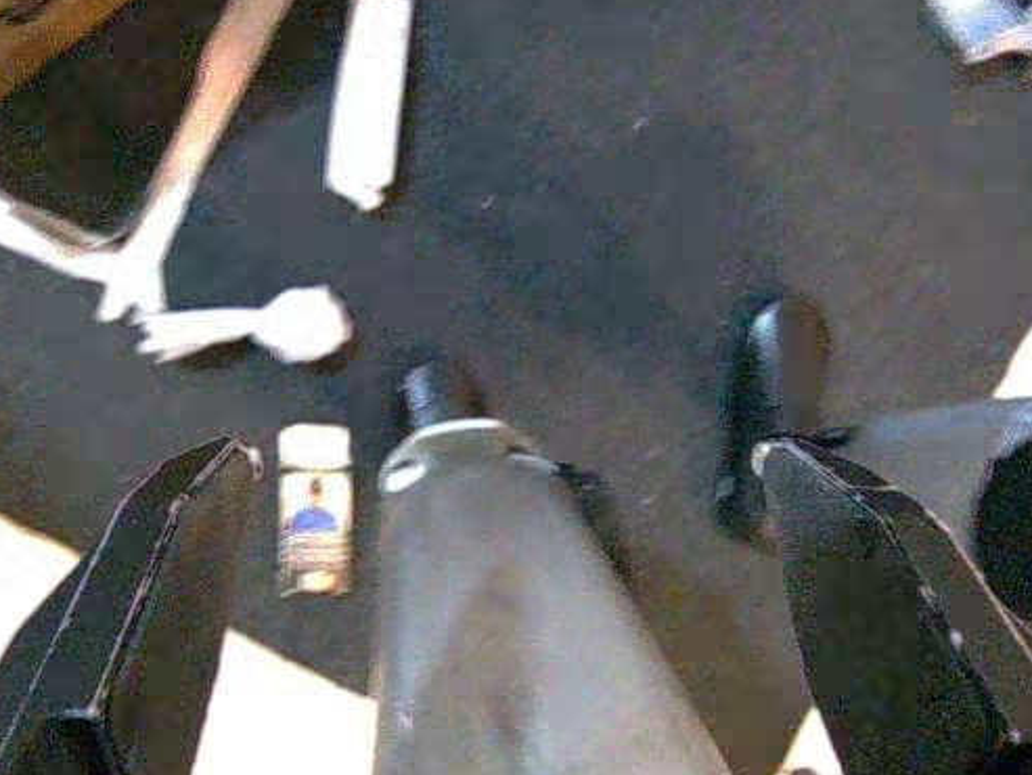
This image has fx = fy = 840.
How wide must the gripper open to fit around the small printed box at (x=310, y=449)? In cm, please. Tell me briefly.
About 5.2 cm.
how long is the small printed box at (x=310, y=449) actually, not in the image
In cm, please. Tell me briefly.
Around 12.5 cm, longest side.
